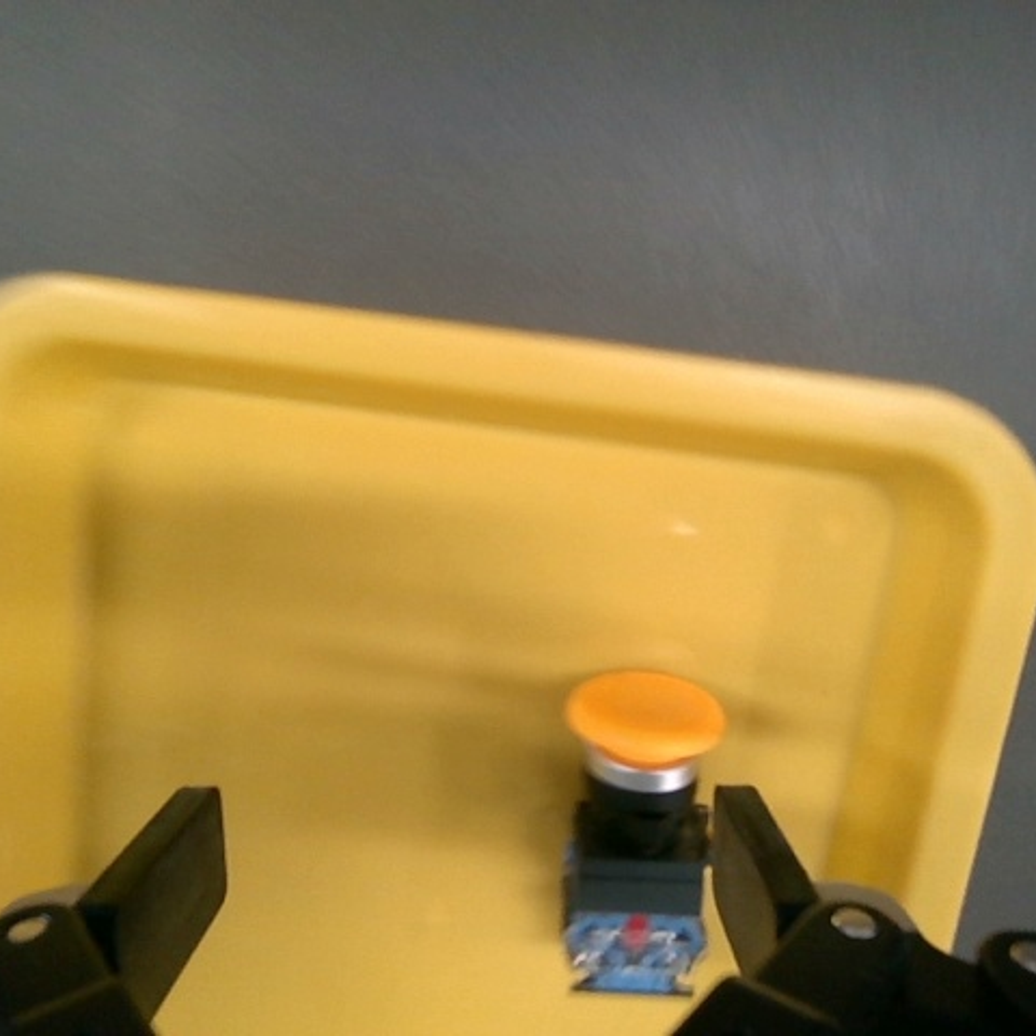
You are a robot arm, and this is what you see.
The yellow-capped button less wide than 8 centimetres? Write 1 for yes and 0 for no.
Answer: 1
Distance of the yellow tray from the lens (cm)?
Answer: 22.6
How long would a straight line from the yellow-capped button at pixel x=652, y=721 to the yellow tray at pixel x=307, y=560 be (cm)?
Answer: 10.0
